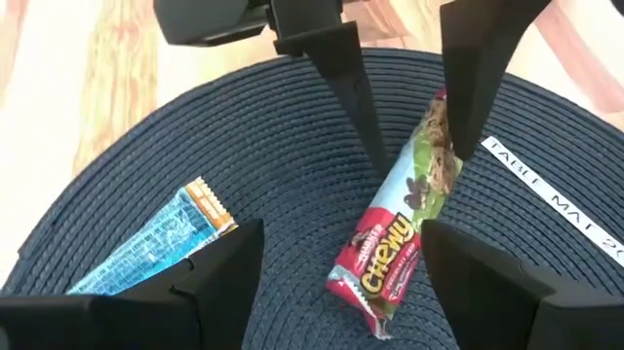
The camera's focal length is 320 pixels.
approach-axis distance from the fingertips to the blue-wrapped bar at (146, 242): 4 centimeters
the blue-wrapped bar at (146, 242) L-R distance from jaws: left: 9 centimeters
